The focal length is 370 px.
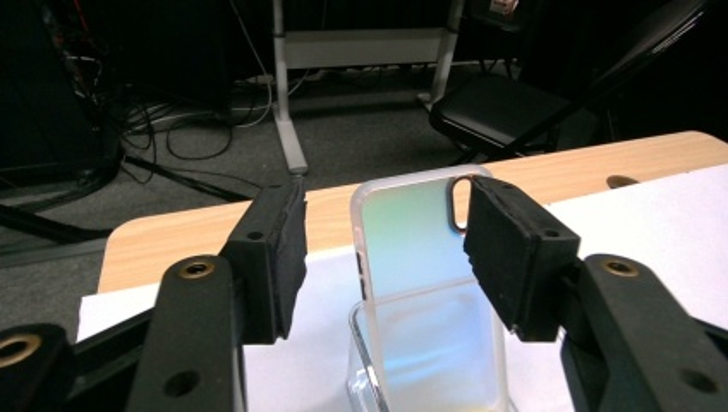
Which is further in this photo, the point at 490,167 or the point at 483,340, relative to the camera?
the point at 490,167

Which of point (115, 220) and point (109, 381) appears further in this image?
point (115, 220)

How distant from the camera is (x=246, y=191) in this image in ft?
4.416

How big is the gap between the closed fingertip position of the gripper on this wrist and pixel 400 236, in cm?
6.7

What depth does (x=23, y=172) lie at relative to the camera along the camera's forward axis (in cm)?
114.7

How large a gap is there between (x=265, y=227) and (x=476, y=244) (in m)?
0.063

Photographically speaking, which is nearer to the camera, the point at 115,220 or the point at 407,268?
the point at 407,268

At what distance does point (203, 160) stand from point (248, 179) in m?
0.220

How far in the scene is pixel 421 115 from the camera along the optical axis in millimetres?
1872

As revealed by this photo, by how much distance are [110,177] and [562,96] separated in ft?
5.101

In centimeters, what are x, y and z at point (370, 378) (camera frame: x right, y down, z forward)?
(0.3, 7.2, 15.6)

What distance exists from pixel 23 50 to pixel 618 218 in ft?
4.663

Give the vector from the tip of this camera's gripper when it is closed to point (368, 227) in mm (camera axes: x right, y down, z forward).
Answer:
(-8, 8, 59)

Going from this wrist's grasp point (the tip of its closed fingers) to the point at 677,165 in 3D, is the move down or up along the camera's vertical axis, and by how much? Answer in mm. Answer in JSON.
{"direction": "up", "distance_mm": 55}

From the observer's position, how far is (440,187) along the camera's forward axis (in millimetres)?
176

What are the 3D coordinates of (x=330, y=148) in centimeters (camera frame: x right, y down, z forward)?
(-13.9, -24.6, 159.1)

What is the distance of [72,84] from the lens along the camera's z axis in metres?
1.119

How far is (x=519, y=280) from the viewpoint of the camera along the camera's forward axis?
0.083 meters

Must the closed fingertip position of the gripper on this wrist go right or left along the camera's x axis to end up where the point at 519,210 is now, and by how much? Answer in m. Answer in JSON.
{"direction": "right", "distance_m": 0.028}

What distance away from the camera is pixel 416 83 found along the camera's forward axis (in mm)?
2153

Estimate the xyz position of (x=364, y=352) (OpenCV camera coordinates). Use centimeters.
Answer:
(0.1, 6.5, 16.6)

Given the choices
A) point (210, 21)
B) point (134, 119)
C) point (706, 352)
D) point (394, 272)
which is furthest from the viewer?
point (134, 119)

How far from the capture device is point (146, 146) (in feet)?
4.894

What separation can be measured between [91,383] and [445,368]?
164 mm

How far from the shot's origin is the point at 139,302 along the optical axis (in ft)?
0.844

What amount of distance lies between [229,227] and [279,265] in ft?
0.917

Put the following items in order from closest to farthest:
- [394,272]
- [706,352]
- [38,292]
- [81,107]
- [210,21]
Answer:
[706,352] → [394,272] → [38,292] → [81,107] → [210,21]
